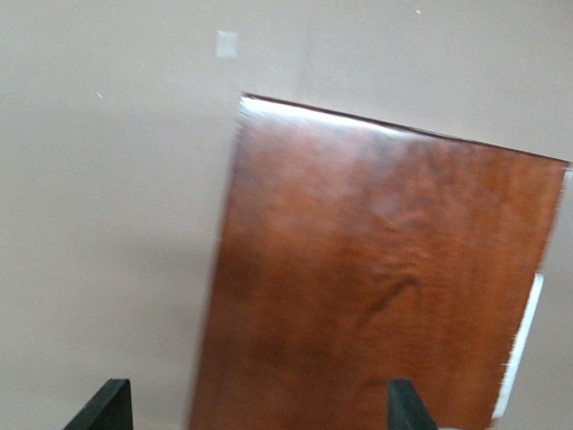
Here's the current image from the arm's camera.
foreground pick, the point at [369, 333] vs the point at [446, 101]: the point at [369, 333]
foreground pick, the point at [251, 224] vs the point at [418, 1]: the point at [251, 224]
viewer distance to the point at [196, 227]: 55.5 centimetres
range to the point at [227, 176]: 54.7 centimetres
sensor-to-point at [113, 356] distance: 57.6 centimetres
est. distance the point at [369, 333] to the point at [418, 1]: 39.6 centimetres
